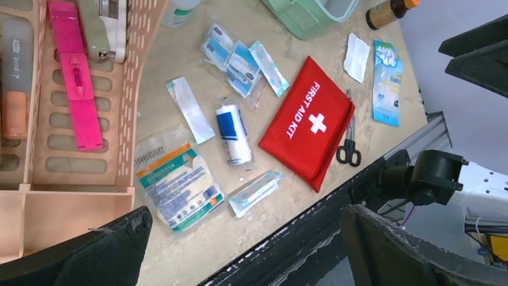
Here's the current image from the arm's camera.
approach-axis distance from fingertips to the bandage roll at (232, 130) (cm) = 24
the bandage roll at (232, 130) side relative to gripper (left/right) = left
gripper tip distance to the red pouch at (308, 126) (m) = 0.38
